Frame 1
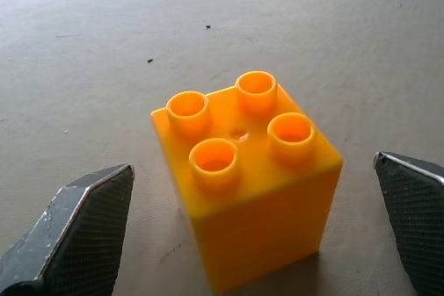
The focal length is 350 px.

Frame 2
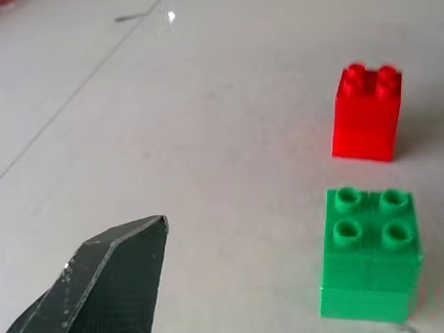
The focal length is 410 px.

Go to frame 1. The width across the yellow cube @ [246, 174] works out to 3.5 centimeters.
